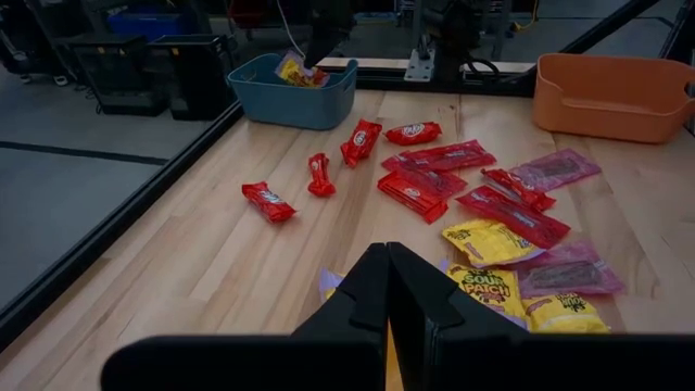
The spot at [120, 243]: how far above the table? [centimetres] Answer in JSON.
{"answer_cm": 0.0}
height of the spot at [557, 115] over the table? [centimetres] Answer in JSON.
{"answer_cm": 3.2}
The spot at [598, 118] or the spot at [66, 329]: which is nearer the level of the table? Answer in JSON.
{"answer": "spot at [66, 329]"}
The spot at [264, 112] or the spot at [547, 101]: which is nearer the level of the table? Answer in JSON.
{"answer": "spot at [264, 112]"}
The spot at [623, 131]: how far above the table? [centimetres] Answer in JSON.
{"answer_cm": 1.8}
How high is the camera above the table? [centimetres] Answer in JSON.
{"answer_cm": 28.5}
